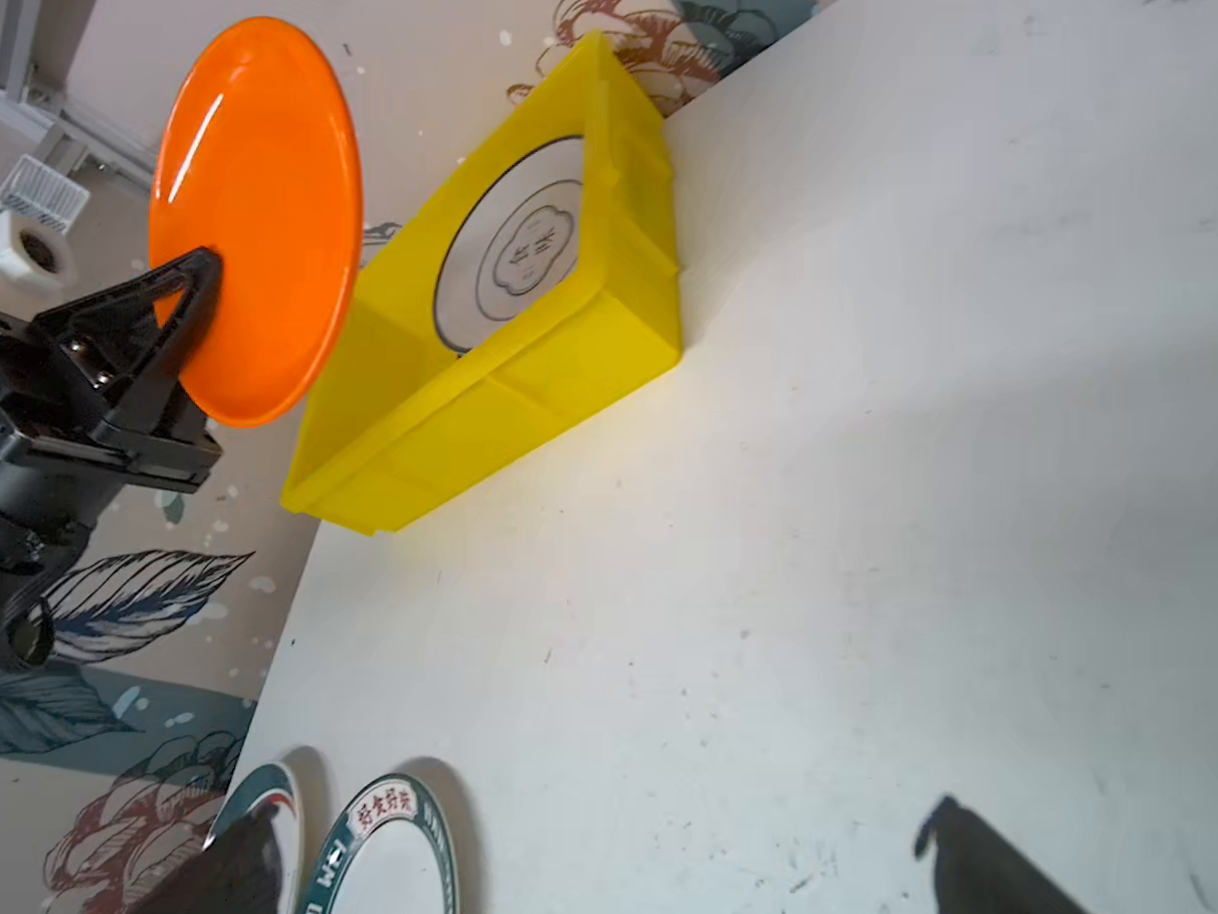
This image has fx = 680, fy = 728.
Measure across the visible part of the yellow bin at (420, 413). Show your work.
Physical size ≈ 38.2 cm
Edges: (323, 518), (668, 160)
Size in the image = √((668 - 323)² + (518 - 160)²) = 497 px
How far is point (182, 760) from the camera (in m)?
0.685
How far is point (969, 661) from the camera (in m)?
0.247
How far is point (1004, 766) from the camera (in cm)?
22.7
